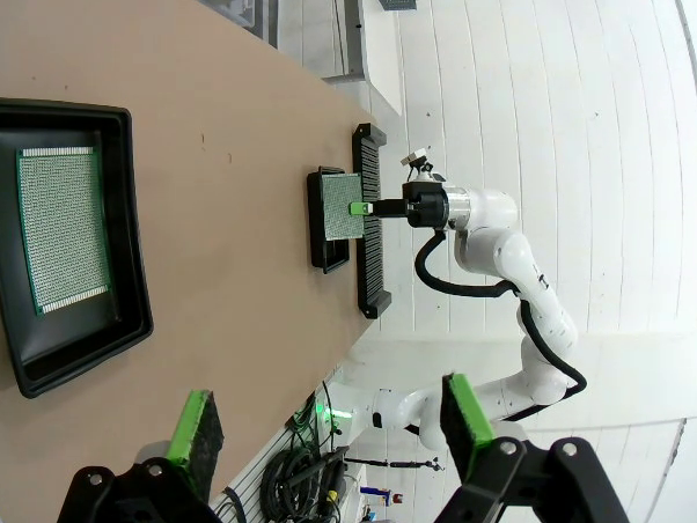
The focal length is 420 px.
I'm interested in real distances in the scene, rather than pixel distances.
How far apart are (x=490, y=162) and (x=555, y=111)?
1.483 feet

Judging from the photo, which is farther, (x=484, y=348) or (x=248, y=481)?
(x=484, y=348)

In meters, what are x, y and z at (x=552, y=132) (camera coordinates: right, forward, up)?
(1.046, 1.902, 0.658)

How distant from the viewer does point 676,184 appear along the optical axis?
1711 mm

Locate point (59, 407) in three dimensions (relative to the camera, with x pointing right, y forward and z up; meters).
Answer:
(-0.217, 0.250, -0.111)

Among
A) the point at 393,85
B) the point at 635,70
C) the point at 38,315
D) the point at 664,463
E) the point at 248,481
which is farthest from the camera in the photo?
the point at 664,463

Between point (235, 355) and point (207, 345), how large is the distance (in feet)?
0.205

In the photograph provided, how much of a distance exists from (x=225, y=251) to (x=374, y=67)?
1.007 metres

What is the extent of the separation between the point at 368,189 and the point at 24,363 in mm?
896

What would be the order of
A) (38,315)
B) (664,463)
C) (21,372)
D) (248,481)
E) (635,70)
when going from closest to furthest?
(21,372), (38,315), (248,481), (635,70), (664,463)

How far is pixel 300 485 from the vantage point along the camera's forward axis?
964 millimetres

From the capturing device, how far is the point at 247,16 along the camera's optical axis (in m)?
1.917

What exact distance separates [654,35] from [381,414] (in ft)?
7.837

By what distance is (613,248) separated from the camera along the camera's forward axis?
1.866 m

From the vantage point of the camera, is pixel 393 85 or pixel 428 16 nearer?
pixel 393 85

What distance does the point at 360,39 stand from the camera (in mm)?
1163

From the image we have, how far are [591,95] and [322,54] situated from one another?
1.526 meters

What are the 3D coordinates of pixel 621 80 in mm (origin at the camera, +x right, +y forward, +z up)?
(1449, 1744, 958)

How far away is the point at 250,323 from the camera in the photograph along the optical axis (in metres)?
0.541

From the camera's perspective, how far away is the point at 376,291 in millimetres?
1116

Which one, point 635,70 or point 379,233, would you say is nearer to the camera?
point 379,233

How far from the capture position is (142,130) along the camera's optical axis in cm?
34.4

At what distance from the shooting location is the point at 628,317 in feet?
6.125
